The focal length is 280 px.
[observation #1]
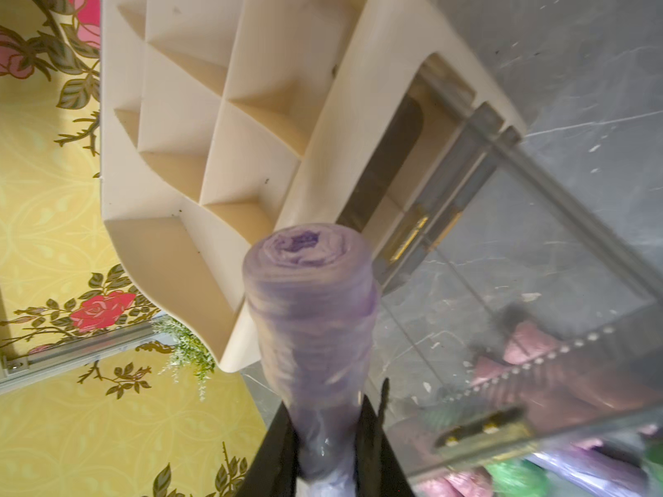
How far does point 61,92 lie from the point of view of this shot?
Roughly 30.3 centimeters.
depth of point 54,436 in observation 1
50.3 centimeters, roughly.
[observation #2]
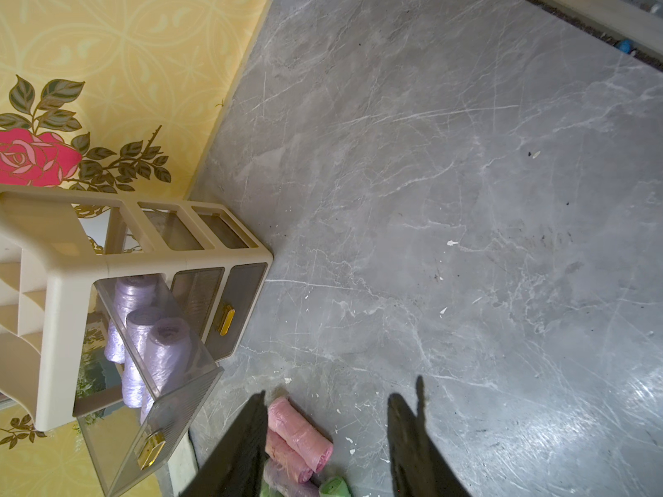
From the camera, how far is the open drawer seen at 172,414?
Somewhere near 24.1 centimeters.
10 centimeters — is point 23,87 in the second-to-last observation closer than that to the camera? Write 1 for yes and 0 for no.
0
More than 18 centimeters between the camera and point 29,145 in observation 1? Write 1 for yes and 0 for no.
1
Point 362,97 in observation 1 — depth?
It's roughly 10.1 centimeters from the lens.
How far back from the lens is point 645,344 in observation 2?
The depth is 22.2 centimeters.
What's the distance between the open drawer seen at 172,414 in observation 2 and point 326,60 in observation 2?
About 41.6 centimeters.
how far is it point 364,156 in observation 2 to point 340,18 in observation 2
That's roughly 17.3 centimeters.
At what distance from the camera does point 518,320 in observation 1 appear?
Looks like 29.6 centimeters.
